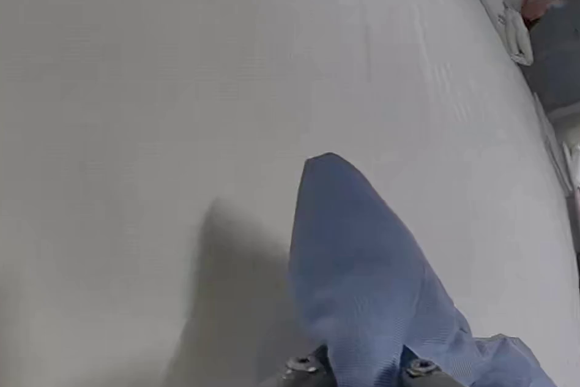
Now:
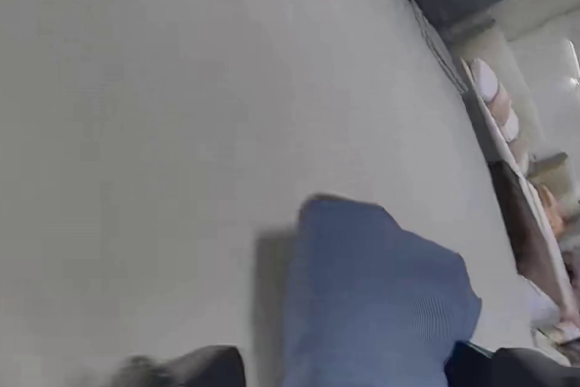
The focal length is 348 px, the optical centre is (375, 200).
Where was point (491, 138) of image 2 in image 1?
[579, 227]
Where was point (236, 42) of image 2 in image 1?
[446, 192]
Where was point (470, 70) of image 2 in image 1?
[570, 156]
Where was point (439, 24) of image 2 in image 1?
[550, 108]
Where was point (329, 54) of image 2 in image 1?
[488, 186]
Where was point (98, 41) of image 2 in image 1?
[389, 205]
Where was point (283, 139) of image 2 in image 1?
[467, 269]
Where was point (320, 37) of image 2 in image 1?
[484, 170]
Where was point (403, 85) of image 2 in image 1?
[526, 199]
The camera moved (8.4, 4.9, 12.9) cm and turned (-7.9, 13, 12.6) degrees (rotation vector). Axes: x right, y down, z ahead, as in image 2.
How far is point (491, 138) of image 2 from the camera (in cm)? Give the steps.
In image 1: (579, 227)
Lens distortion: too large to triangulate
Depth by eye ~ 221.1 cm
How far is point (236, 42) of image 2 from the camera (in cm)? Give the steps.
In image 1: (446, 192)
Lens distortion: too large to triangulate
Depth by eye ~ 21.8 cm
